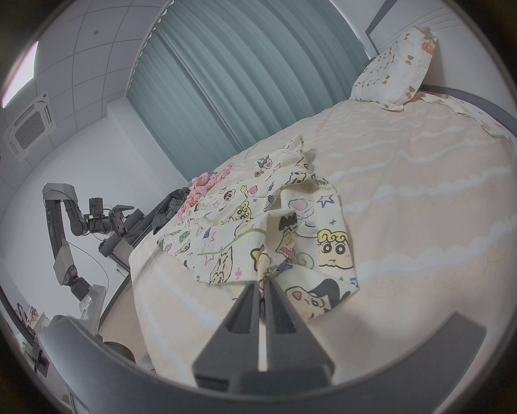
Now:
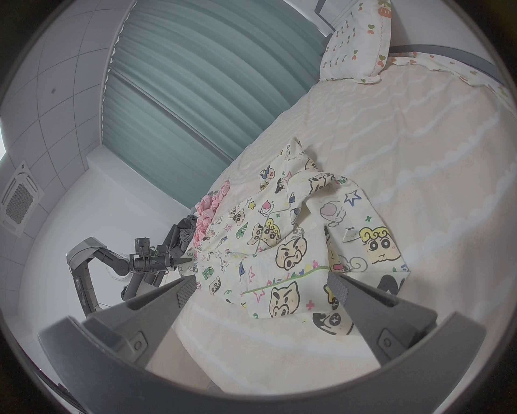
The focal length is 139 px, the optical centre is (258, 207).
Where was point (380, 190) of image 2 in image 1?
[356, 200]
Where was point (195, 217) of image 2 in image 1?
[189, 191]
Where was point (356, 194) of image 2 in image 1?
[331, 198]
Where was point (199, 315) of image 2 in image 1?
[157, 276]
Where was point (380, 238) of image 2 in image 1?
[336, 242]
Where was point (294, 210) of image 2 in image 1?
[268, 197]
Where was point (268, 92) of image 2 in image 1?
[298, 95]
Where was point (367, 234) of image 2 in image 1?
[325, 235]
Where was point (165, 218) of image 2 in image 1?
[163, 186]
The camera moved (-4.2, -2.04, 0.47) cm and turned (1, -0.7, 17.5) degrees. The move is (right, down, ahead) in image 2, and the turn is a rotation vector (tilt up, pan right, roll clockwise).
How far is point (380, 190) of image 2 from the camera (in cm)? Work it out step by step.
Same point in image 1: (356, 200)
Lens distortion: too large to triangulate
Depth by eye ≈ 13.8 cm
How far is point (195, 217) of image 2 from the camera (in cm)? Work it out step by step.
Same point in image 1: (189, 191)
Lens distortion: small
Without the rotation = (189, 191) rotated by (-1, 0.7, -17.5) degrees = (190, 215)
Disparity in x = 190 − 195 = -5 px, too small to triangulate
Depth by eye ≈ 93.1 cm
